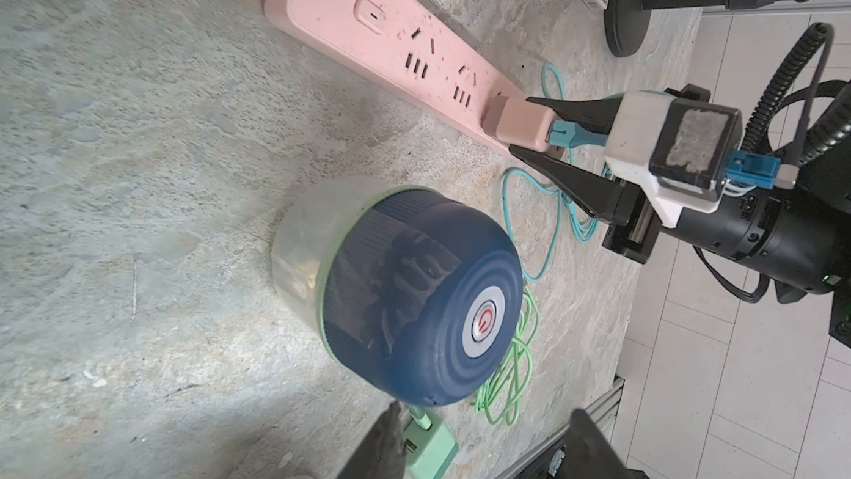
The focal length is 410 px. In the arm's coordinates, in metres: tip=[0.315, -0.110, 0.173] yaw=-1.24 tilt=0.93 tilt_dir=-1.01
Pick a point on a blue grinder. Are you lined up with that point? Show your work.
Blue grinder: pixel (420, 296)
Spot straight below the gripper: (210, 246)
Error right in the picture ≈ 0.029 m
Error up in the picture ≈ -0.001 m
Picture right, in the arm's axes = (cos(yaw), sin(yaw)) = (cos(-1.24), sin(-1.24)) = (0.325, -0.946)
Picture up, in the arm's axes = (-sin(yaw), cos(yaw)) = (0.946, 0.325)
Move = error right · picture right + error up · picture up = 0.029 · (0.325, -0.946) + (-0.001) · (0.946, 0.325) = (0.008, -0.028) m
Target = tip + move = (0.315, -0.110) + (0.008, -0.028) = (0.323, -0.138) m
Length of the move = √(0.008² + (-0.028)²) = 0.029 m
Lined up (within 0.02 m)? 0.029 ≥ 0.02, so no
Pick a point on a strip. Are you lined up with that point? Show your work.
Strip: pixel (374, 21)
Spot straight below the gripper: (210, 246)
Error right in the picture ≈ 0.075 m
Error up in the picture ≈ 0.094 m
Picture right, in the arm's axes = (cos(yaw), sin(yaw)) = (cos(-1.24), sin(-1.24)) = (0.325, -0.946)
Picture up, in the arm's axes = (-sin(yaw), cos(yaw)) = (0.946, 0.325)
Move = error right · picture right + error up · picture up = 0.075 · (0.325, -0.946) + 0.094 · (0.946, 0.325) = (0.113, -0.040) m
Target = tip + move = (0.315, -0.110) + (0.113, -0.040) = (0.428, -0.150) m
Length of the move = √(0.113² + (-0.040)²) = 0.120 m
Lined up (within 0.02 m)? 0.120 ≥ 0.02, so no
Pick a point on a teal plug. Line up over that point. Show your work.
Teal plug: pixel (570, 135)
Spot straight below the gripper: (210, 246)
Error right in the picture ≈ 0.191 m
Error up in the picture ≈ 0.031 m
Picture right, in the arm's axes = (cos(yaw), sin(yaw)) = (cos(-1.24), sin(-1.24)) = (0.325, -0.946)
Picture up, in the arm's axes = (-sin(yaw), cos(yaw)) = (0.946, 0.325)
Move = error right · picture right + error up · picture up = 0.191 · (0.325, -0.946) + 0.031 · (0.946, 0.325) = (0.091, -0.171) m
Target = tip + move = (0.315, -0.110) + (0.091, -0.171) = (0.406, -0.281) m
Length of the move = √(0.091² + (-0.171)²) = 0.194 m
Lined up already (within 0.02 m)? 0.194 ≥ 0.02, so no
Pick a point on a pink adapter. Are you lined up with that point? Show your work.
Pink adapter: pixel (513, 121)
Spot straight below the gripper: (210, 246)
Error right in the picture ≈ 0.172 m
Error up in the picture ≈ 0.039 m
Picture right, in the arm's axes = (cos(yaw), sin(yaw)) = (cos(-1.24), sin(-1.24)) = (0.325, -0.946)
Picture up, in the arm's axes = (-sin(yaw), cos(yaw)) = (0.946, 0.325)
Move = error right · picture right + error up · picture up = 0.172 · (0.325, -0.946) + 0.039 · (0.946, 0.325) = (0.093, -0.150) m
Target = tip + move = (0.315, -0.110) + (0.093, -0.150) = (0.408, -0.260) m
Length of the move = √(0.093² + (-0.150)²) = 0.176 m
Lined up (within 0.02 m)? 0.176 ≥ 0.02, so no
